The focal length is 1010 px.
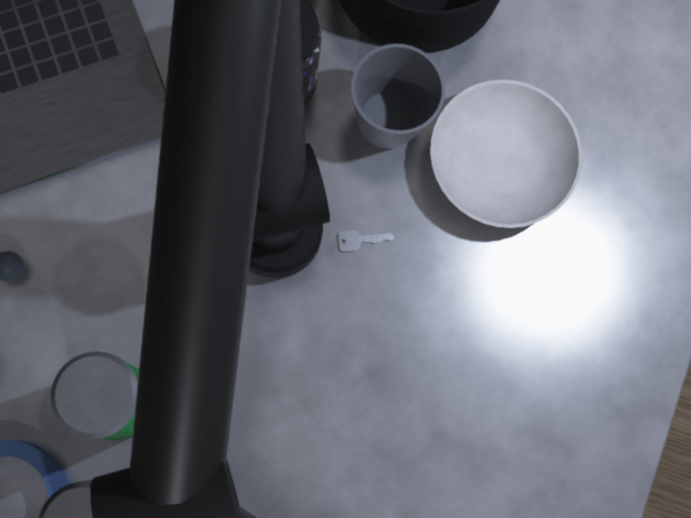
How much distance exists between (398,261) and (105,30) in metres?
0.34

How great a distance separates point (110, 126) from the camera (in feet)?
3.02

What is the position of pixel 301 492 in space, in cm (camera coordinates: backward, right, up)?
(-88.3, -3.8, -20.3)

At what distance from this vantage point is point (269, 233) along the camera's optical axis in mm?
767

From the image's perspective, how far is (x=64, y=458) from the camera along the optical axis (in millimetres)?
875

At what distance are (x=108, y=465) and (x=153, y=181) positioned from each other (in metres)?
0.26

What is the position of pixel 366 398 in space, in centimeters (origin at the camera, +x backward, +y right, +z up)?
(-90.2, 1.9, -12.4)

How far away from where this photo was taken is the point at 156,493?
507 millimetres

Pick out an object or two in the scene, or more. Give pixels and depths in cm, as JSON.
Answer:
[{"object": "bowl", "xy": [506, 154], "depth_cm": 94.8}, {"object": "can", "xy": [96, 396], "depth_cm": 76.7}, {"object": "key", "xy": [357, 239], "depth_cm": 92.5}, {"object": "cup", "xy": [396, 94], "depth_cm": 95.2}]

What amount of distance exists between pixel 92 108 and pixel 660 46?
54.3 centimetres

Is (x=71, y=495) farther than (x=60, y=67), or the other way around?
(x=60, y=67)

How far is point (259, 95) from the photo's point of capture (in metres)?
0.47

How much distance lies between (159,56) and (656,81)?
0.47 m

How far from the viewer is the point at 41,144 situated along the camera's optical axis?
912 millimetres

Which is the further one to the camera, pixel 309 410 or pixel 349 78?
pixel 349 78

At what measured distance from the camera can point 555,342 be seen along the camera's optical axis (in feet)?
3.03

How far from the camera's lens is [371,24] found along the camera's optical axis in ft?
3.06

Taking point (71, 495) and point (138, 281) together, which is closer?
point (71, 495)
